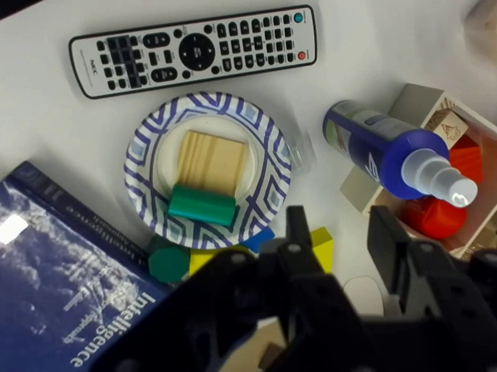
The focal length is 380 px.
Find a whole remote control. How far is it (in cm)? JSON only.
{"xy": [193, 51], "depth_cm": 32.3}
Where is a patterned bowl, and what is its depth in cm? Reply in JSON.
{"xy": [270, 201], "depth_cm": 37.5}
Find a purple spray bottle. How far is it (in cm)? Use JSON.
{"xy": [373, 140], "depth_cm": 28.1}
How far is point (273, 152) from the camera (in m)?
0.360
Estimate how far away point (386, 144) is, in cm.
26.5
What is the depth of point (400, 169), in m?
0.262
